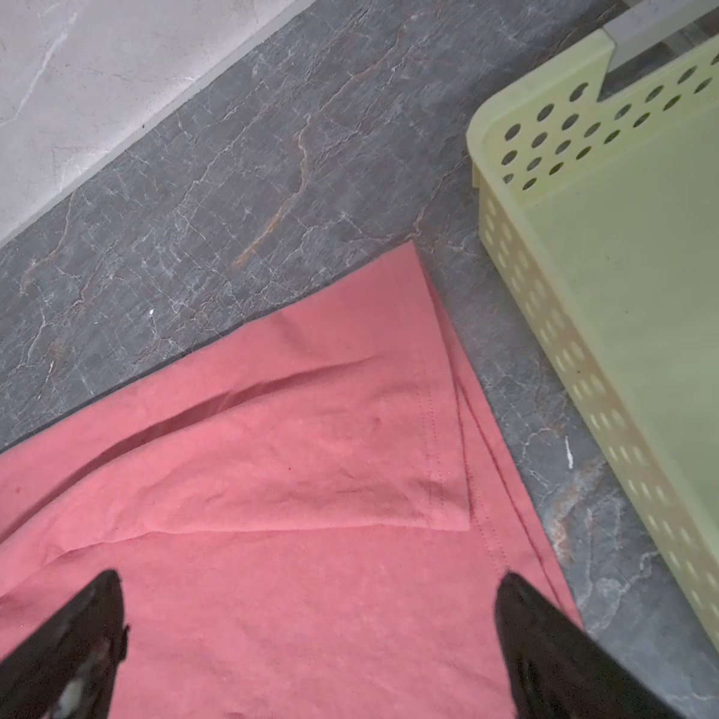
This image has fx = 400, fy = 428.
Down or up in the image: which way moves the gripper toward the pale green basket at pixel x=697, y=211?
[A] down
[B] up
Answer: B
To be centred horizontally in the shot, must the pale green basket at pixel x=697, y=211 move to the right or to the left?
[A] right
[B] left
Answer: B
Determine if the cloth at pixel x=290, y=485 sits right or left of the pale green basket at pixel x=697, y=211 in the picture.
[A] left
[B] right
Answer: A
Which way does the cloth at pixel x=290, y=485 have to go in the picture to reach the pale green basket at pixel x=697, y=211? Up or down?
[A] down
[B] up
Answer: B
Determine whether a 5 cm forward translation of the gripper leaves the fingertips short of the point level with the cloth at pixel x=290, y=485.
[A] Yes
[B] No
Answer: A
